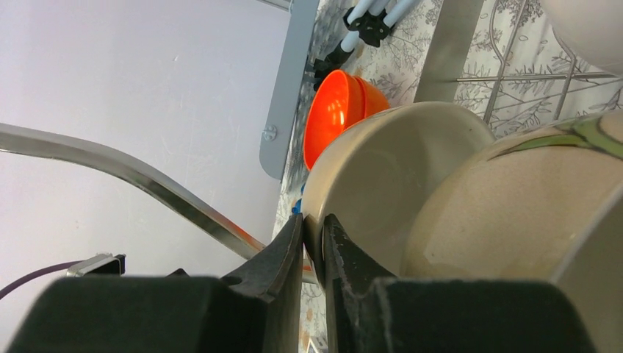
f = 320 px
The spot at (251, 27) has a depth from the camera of 72.3cm.
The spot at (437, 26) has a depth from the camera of 30.1cm.
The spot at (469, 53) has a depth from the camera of 27.1cm.
